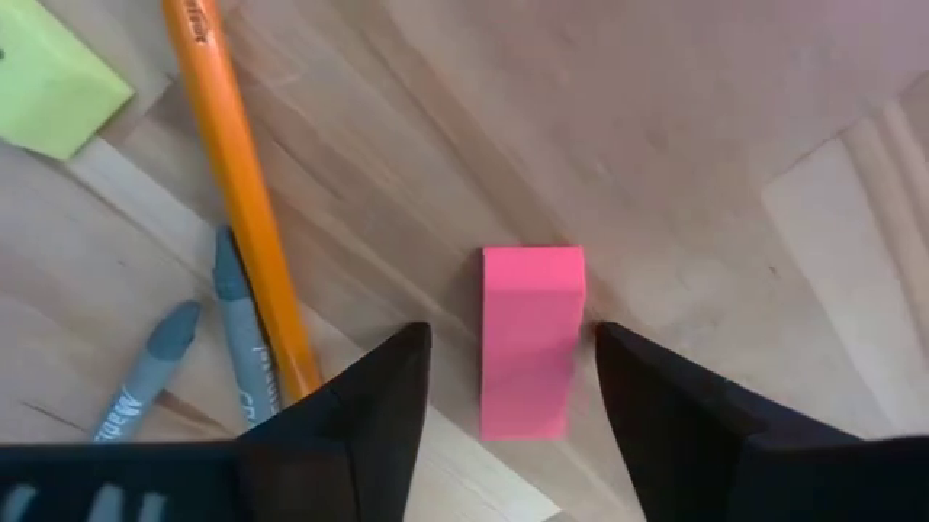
Question: In this picture, how far from the camera is the pink eraser? Give it in centimeters. Say it as you would aloud.
Answer: eleven centimetres

